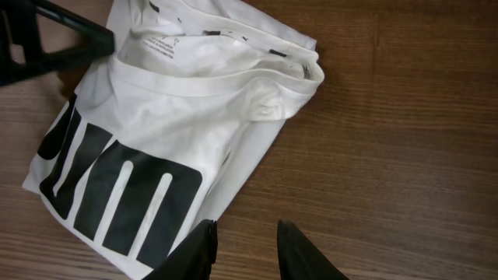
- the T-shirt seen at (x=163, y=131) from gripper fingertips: 13.7 centimeters
